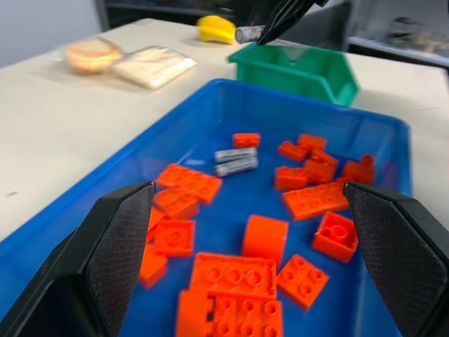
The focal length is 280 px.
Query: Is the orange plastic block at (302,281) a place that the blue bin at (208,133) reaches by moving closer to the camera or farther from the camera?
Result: closer
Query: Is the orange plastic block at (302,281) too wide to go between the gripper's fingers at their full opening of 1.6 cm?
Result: yes
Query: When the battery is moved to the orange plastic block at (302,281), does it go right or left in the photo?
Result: right
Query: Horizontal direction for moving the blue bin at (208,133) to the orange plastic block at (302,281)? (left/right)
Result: right
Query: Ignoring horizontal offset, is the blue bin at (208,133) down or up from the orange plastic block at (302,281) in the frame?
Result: up
